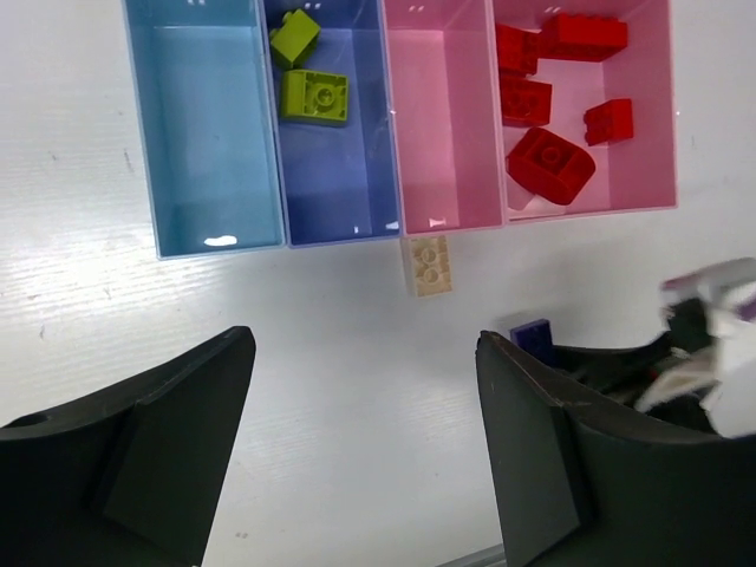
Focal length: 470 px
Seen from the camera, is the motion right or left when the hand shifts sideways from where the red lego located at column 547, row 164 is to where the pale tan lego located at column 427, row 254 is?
Left

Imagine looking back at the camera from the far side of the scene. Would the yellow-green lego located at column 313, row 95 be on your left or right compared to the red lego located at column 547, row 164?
Right

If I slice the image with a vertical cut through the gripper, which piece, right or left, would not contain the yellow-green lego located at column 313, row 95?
Right

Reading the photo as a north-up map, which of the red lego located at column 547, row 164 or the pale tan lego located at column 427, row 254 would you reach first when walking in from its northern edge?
The red lego

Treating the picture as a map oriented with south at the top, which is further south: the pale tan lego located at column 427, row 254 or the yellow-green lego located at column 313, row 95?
The yellow-green lego

